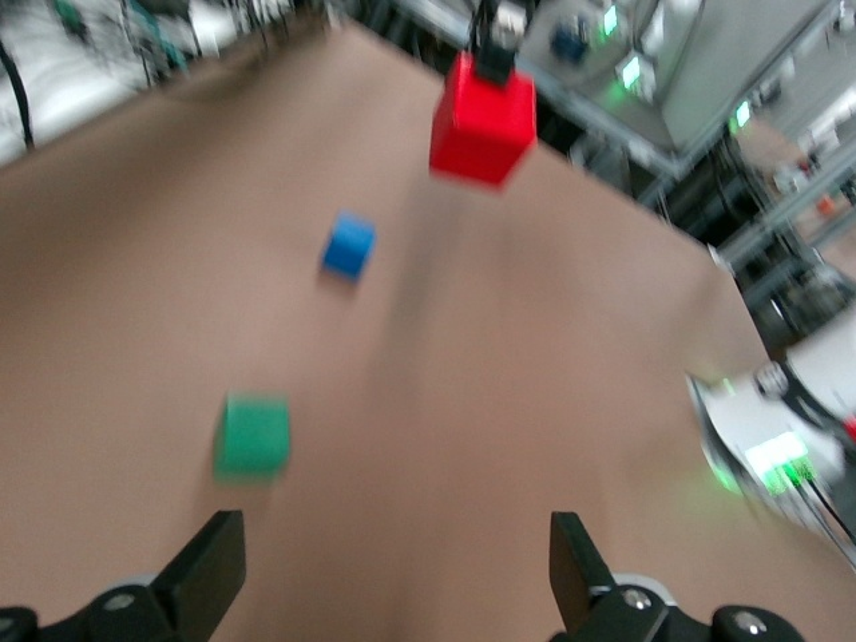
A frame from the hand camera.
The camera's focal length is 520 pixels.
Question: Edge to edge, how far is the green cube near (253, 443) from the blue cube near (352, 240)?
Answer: approximately 224mm

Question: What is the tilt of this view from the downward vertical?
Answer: approximately 50°

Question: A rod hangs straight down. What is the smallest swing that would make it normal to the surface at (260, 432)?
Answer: approximately 2°

